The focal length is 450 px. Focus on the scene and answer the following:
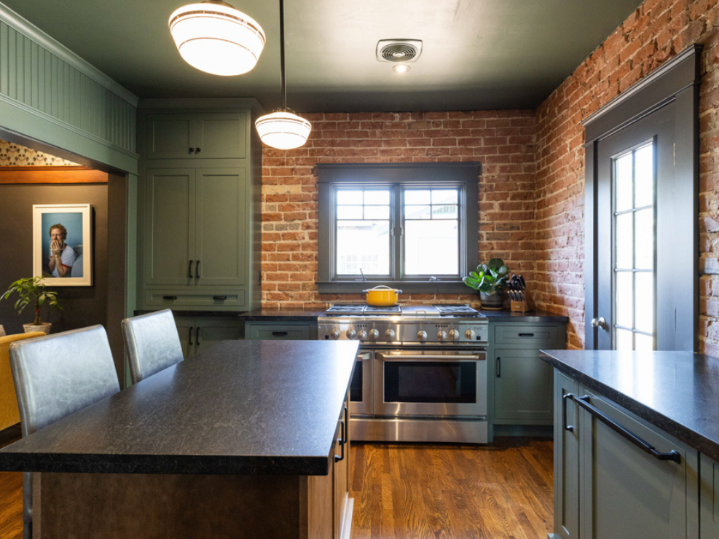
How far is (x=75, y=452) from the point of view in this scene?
0.89 m

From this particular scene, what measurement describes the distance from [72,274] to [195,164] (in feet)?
5.52

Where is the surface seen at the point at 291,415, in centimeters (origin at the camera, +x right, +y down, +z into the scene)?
(-17, 37, 112)

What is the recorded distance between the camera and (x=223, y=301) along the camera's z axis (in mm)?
3621

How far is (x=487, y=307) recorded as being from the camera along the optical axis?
369 cm

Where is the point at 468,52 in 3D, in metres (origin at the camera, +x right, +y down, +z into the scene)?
(0.70, -1.39, 2.87)

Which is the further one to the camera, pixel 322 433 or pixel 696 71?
pixel 696 71

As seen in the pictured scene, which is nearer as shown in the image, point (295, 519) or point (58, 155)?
point (295, 519)

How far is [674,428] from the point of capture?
105 centimetres

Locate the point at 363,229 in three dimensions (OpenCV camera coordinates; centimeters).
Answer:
(3, -36, 401)

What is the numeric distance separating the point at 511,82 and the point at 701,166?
1765 millimetres

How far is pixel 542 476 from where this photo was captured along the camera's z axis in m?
2.67

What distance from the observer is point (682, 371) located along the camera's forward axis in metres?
1.56

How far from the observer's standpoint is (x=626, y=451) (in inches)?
52.1

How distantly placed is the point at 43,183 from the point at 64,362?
12.0 feet

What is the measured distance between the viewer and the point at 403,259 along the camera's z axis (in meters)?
3.98

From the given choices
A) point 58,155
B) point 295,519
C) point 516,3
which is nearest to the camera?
point 295,519

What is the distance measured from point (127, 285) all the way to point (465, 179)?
9.59 feet

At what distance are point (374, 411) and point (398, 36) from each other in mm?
2478

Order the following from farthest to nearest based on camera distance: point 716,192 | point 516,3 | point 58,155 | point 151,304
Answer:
point 151,304 > point 58,155 > point 516,3 > point 716,192

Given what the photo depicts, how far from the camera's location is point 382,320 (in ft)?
10.6

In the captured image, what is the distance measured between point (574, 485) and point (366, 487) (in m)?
1.25

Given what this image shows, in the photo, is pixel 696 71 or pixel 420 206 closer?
pixel 696 71
